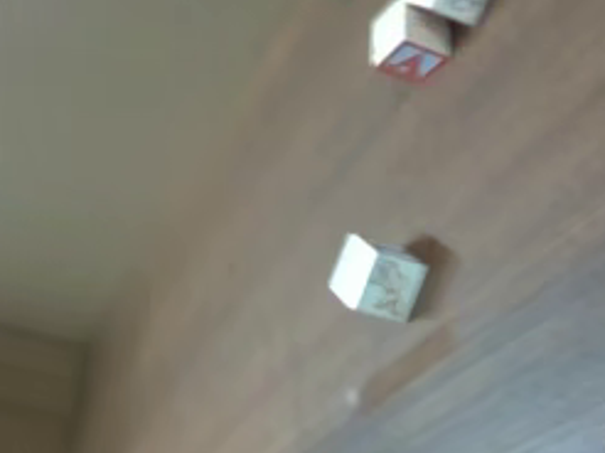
Operator: The cream picture cube at (x=379, y=276) — how wide is it in reality? Round it.
Robot: Looks like 4 cm.
